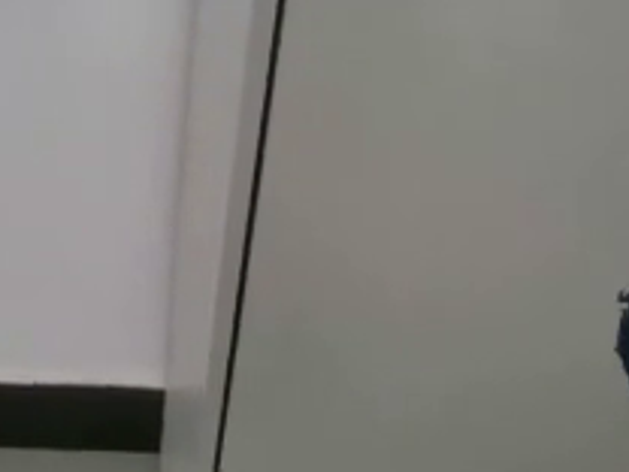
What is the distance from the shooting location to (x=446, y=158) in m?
0.326

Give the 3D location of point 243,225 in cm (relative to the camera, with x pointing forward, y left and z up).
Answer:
(32.3, 2.4, 0.3)

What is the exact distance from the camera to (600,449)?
414 mm

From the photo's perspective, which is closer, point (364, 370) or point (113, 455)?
point (364, 370)

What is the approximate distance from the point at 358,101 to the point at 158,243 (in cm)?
26.6

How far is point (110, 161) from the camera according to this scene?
0.522 meters

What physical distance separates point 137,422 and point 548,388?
296mm

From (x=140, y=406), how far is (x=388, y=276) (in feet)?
0.971

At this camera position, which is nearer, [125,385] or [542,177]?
[542,177]

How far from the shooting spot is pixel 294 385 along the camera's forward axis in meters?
0.365

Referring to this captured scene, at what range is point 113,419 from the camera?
597 mm

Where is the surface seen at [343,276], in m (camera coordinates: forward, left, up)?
(0.342, -0.008, -0.014)

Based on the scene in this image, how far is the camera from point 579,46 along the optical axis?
314mm

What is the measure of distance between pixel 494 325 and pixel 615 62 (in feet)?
0.326

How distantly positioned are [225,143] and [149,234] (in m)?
0.234

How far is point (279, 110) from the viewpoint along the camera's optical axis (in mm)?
306

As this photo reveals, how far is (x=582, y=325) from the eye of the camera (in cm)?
37.5

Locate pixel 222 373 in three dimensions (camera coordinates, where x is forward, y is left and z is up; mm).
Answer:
(356, 34, -50)

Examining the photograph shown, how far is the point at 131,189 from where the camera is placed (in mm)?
532

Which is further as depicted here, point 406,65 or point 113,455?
point 113,455

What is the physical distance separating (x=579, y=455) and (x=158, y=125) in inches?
10.25
